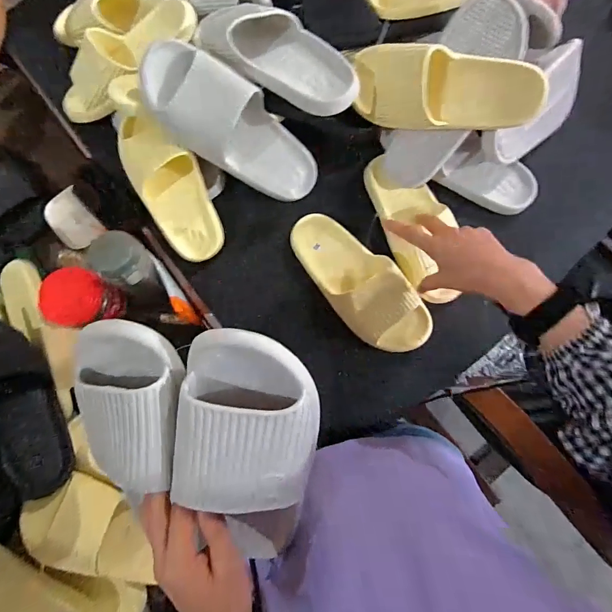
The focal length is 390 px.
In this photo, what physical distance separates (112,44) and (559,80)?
27.38 inches

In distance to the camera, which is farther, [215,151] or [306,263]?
[306,263]

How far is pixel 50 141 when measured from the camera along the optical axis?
0.71m

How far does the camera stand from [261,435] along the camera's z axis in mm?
312

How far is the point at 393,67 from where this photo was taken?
499 mm

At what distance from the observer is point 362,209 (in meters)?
0.62

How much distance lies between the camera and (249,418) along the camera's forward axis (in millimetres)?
309

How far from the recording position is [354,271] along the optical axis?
57.2 cm

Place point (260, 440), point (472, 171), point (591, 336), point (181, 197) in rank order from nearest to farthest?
1. point (260, 440)
2. point (591, 336)
3. point (181, 197)
4. point (472, 171)

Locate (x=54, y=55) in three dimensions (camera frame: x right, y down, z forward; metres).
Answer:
(-0.448, -0.445, 0.612)

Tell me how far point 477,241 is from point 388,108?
9.17 inches

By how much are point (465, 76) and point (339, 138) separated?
0.19 meters

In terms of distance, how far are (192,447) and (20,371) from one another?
42.2cm

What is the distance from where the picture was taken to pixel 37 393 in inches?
22.63

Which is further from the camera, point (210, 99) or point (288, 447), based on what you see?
point (210, 99)

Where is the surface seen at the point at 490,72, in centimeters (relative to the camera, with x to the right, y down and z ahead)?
(22.5, -29.1, 46.7)

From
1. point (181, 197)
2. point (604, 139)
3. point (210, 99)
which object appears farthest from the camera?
point (604, 139)

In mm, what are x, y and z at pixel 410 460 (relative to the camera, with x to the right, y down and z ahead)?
(118, 175, 486)

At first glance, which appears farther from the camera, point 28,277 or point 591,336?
point 28,277

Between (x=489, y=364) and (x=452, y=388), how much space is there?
0.07m

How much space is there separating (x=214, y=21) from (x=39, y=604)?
32.56 inches

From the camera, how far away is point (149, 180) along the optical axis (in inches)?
21.25

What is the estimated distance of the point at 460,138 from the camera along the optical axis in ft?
1.79
